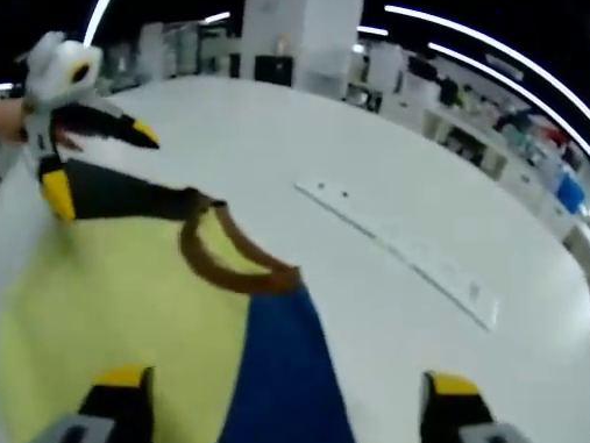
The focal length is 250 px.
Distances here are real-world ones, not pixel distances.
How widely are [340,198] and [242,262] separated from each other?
16.6cm

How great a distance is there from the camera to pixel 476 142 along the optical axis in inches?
131.74

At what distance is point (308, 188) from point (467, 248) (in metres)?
0.242

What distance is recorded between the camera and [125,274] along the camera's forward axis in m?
0.178

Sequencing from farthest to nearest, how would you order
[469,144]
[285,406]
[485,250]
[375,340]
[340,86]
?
1. [469,144]
2. [340,86]
3. [485,250]
4. [375,340]
5. [285,406]

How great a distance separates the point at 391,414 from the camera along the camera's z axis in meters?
0.124

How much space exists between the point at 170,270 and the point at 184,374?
95mm

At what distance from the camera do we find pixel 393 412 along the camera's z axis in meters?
0.125

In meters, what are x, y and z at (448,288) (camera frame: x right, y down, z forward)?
(0.170, 0.067, 0.223)

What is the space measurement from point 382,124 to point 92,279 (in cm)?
79.4

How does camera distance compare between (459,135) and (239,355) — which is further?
(459,135)

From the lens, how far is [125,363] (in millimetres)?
119

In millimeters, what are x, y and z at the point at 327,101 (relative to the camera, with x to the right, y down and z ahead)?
(125, -457, 841)

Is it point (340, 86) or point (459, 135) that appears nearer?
point (340, 86)

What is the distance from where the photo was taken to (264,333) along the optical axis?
0.160 meters

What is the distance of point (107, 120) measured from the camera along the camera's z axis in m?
0.201

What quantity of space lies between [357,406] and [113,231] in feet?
0.947

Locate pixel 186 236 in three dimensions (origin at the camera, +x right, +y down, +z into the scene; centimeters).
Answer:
(-10.5, 1.3, 22.2)

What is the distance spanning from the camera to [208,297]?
17.7 centimetres

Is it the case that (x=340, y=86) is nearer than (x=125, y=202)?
No

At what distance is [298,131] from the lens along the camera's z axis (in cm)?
51.0

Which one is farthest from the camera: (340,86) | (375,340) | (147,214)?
(340,86)

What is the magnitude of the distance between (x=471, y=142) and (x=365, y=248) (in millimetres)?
4693
